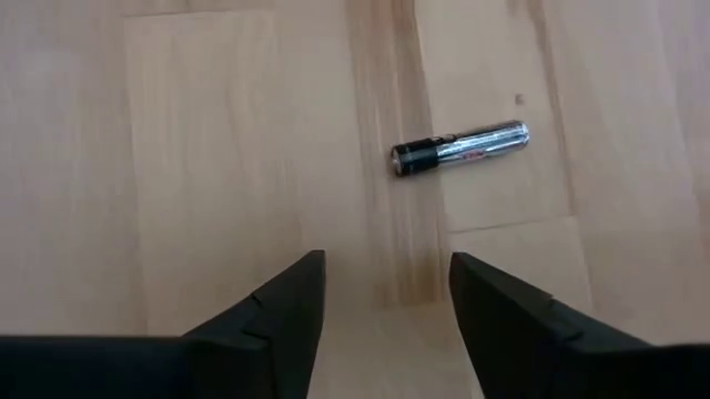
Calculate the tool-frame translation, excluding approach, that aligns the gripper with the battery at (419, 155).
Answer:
right: 0.3in; up: 1.2in
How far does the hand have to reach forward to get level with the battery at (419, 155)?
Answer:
0.5in
